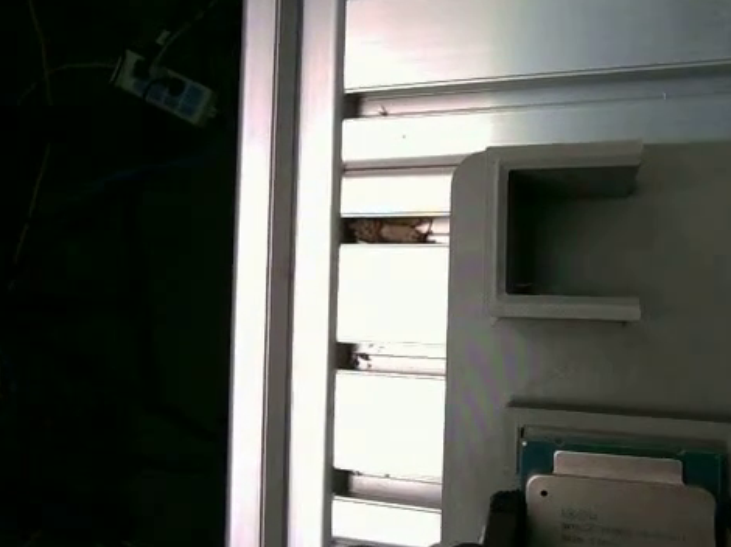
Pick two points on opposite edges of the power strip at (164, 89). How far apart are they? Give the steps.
Real span ≈ 6.8 cm
Opposite edges: (156, 107), (173, 72)
Span in pixels = √((173 - 156)² + (107 - 72)²) = 39 px
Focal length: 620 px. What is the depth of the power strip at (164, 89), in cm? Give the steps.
Depth = focal length · real span / span in pixels = 620 · 6.8 / 39 = 108.1 cm
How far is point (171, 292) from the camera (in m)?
1.08
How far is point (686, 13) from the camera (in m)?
0.14
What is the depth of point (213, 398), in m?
1.05
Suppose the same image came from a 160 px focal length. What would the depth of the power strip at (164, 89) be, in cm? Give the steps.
Depth = focal length · real span / span in pixels = 160 · 6.8 / 39 = 27.9 cm
